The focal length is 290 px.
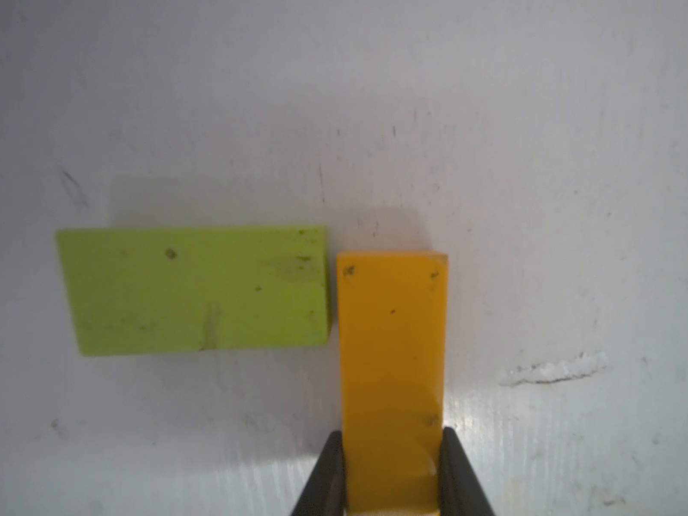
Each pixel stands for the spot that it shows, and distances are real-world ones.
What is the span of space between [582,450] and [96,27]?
0.613 ft

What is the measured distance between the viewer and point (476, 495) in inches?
2.33

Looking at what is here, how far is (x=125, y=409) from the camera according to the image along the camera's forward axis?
0.300 ft

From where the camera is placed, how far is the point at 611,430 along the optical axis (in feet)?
0.30

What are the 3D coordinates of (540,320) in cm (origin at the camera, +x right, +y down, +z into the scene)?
(6.4, 1.9, 8.7)

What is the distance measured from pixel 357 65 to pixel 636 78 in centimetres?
7.9

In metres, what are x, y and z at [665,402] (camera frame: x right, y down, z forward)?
(0.116, 0.049, 0.090)

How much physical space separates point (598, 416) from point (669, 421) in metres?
0.03

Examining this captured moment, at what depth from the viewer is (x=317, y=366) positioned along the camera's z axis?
90 mm

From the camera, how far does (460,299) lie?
8.6cm

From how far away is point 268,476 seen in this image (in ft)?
0.31

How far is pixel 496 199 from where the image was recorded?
0.08m

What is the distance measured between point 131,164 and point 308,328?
0.204 feet

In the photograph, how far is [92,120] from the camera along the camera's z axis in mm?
82

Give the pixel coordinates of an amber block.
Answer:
(391, 339)

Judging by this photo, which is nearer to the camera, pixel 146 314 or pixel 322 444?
pixel 146 314
